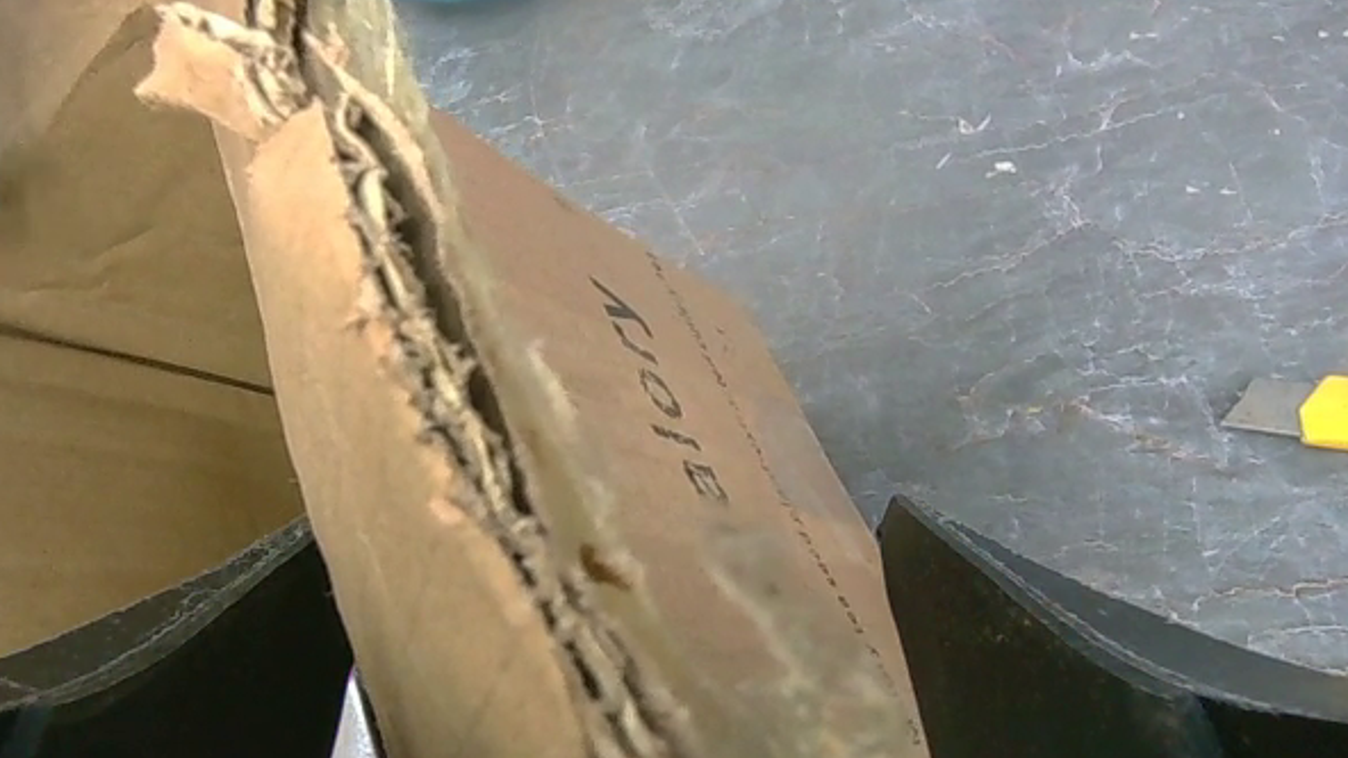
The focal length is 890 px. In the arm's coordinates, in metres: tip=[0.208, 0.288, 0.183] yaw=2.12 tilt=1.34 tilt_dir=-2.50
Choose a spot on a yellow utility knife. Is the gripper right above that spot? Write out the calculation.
Yellow utility knife: pixel (1324, 415)
Where the gripper would land: (628, 520)
Offset right in the picture ≈ 0.161 m
Offset up in the picture ≈ 0.063 m
Picture right, in the arm's axes = (cos(yaw), sin(yaw)) = (cos(2.12), sin(2.12)) = (-0.522, 0.853)
Picture up, in the arm's axes = (-sin(yaw), cos(yaw)) = (-0.853, -0.522)
Move = offset right × picture right + offset up × picture up = 0.161 × (-0.522, 0.853) + 0.063 × (-0.853, -0.522) = (-0.138, 0.104) m
New position = tip + move = (0.208, 0.288) + (-0.138, 0.104) = (0.070, 0.392) m
Distance to move = √((-0.138)² + 0.104²) = 0.173 m
Lined up (within 0.02 m)? 0.173 ≥ 0.02, so no
